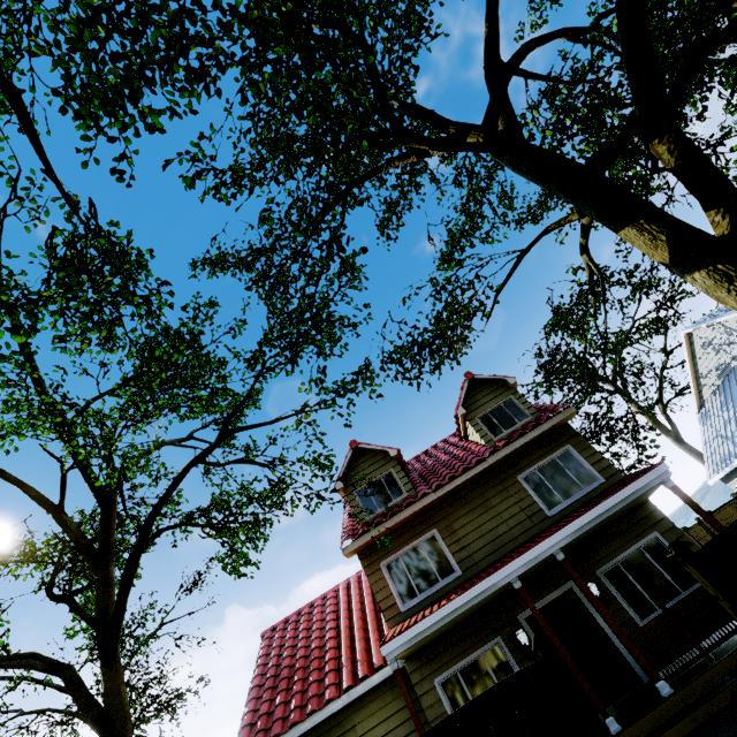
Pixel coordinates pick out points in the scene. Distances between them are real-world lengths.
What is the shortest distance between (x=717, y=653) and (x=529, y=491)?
4.83 m

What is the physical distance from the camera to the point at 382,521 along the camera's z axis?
38.9ft

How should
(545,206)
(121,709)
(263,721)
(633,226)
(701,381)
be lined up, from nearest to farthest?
(633,226), (121,709), (263,721), (545,206), (701,381)

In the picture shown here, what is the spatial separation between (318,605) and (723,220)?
51.6 feet

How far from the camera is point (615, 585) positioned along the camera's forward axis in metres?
9.43

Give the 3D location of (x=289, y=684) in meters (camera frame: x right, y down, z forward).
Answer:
(-2.40, 9.61, 11.20)

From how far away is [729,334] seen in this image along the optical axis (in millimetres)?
19250

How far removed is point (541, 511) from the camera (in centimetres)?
1081

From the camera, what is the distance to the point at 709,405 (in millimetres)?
22125

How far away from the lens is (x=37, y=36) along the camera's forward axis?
848 cm

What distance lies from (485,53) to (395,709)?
1540 centimetres

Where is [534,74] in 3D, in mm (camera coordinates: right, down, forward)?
(3612, -6387, 8000)

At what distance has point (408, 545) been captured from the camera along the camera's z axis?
11.3m

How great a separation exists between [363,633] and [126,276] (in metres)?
12.0

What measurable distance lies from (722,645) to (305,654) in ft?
35.8

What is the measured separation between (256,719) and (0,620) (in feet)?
23.4

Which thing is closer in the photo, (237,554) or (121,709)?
(121,709)

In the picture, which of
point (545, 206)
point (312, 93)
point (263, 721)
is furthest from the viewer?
point (545, 206)

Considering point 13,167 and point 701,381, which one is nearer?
point 13,167

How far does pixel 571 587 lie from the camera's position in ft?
31.6

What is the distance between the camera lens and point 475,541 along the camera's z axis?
10.8m

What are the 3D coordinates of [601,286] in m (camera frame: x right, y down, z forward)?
(6.48, -2.29, 10.23)

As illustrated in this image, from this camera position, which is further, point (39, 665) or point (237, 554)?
point (237, 554)
